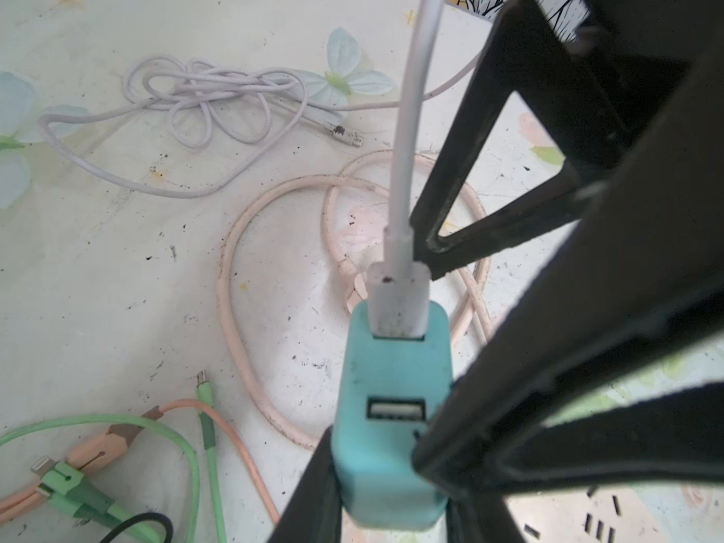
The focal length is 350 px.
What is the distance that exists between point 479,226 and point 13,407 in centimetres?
25.1

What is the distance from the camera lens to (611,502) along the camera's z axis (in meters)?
0.181

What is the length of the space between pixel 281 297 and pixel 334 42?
0.780 ft

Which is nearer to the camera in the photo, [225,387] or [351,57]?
[225,387]

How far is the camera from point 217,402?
0.212 m

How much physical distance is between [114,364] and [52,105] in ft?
0.642

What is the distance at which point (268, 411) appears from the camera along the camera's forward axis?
8.17 inches

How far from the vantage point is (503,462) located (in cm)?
5.8

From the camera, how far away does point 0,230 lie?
239 mm

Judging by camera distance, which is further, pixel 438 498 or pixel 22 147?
pixel 22 147

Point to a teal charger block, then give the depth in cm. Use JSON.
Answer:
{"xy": [395, 405], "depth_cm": 7.6}

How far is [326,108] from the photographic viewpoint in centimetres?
29.3

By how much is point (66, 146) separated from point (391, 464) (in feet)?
1.017

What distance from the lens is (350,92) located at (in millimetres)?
303

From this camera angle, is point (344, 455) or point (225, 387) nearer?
point (344, 455)

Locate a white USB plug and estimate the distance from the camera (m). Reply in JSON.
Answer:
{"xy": [397, 297], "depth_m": 0.077}

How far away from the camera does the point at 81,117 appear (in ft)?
0.886

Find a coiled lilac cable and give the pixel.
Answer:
(221, 102)

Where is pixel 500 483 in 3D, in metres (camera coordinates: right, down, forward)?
(0.025, 0.034, 0.062)

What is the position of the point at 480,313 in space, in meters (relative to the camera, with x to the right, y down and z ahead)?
(0.079, 0.026, 0.228)
